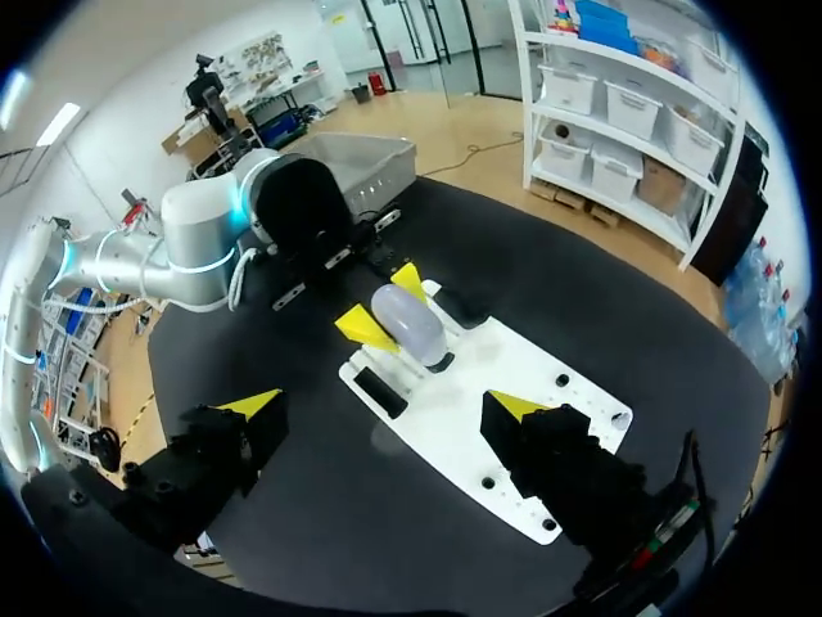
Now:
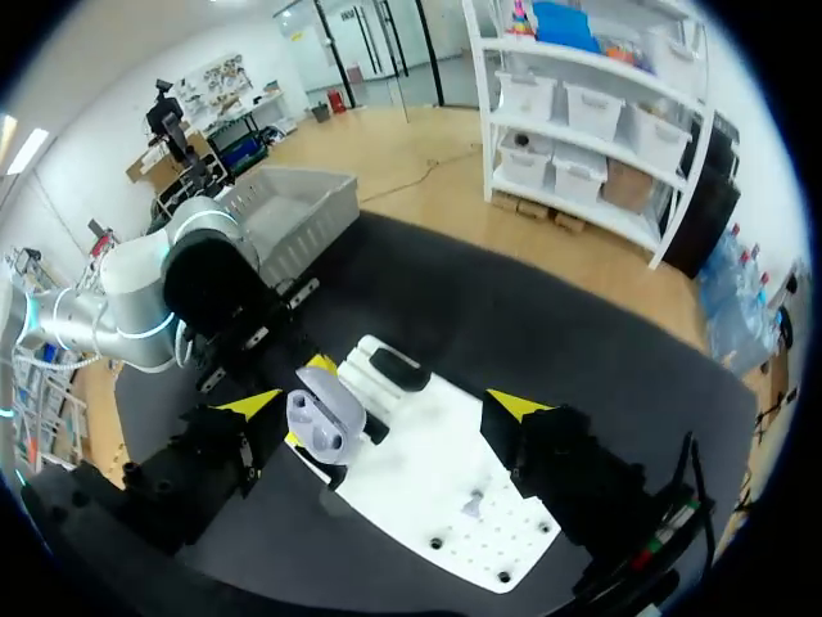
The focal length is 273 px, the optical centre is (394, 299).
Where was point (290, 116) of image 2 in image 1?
[330, 96]
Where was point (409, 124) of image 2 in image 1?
[450, 109]
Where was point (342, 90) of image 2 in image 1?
[382, 73]
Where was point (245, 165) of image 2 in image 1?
[284, 141]
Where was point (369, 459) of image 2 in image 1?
[427, 393]
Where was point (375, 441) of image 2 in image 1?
[435, 374]
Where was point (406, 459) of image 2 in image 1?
[463, 395]
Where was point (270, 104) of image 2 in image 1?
[310, 84]
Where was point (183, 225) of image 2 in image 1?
[254, 167]
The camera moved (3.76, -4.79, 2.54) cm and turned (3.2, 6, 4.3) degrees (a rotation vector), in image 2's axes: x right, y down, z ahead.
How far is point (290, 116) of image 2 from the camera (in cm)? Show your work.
Match in image 1: (330, 96)
Lens distortion: too large to triangulate
Depth by eye ≈ 357.5 cm
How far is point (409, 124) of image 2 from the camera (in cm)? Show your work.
Match in image 1: (450, 109)
Lens distortion: too large to triangulate
Depth by eye ≈ 257.7 cm
